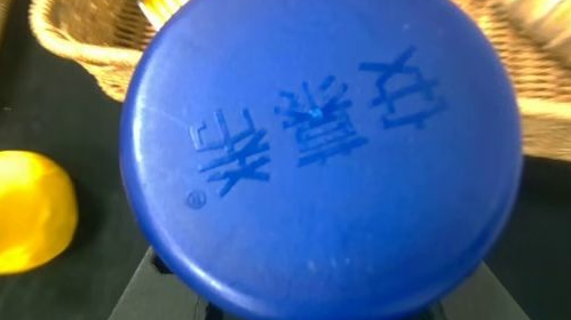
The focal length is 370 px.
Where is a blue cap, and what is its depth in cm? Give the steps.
Location: (323, 159)
Edges: (121, 149), (520, 149)
Apparent size = 520 − 121 = 399 px
Actual size ≈ 6.8 cm
Distance = focal length × actual size / apparent size = 370 × 6.8 / 399 = 6.3 cm
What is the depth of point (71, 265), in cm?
23.8
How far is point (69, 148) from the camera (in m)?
0.252
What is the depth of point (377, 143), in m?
0.061
